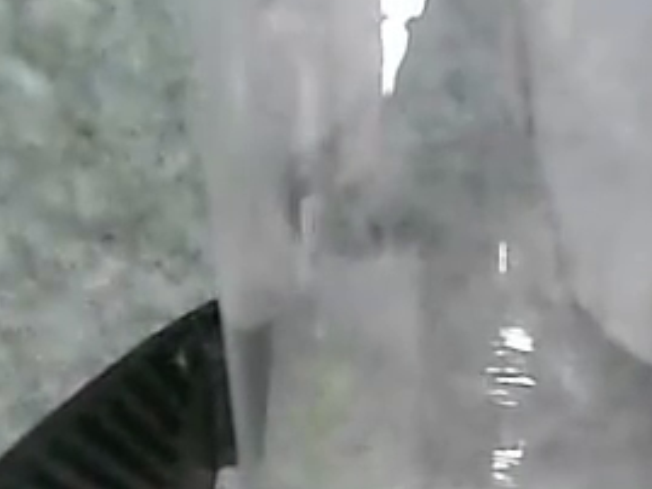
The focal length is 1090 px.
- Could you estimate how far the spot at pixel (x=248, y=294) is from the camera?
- Measured from the camera, the spot at pixel (x=248, y=294) is 0.118 m away.
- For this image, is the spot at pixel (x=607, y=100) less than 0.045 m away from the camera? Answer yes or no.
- no
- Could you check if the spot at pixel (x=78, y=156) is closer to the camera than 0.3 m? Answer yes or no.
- yes
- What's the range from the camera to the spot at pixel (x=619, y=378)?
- The camera's distance to the spot at pixel (x=619, y=378) comes out to 0.120 m.
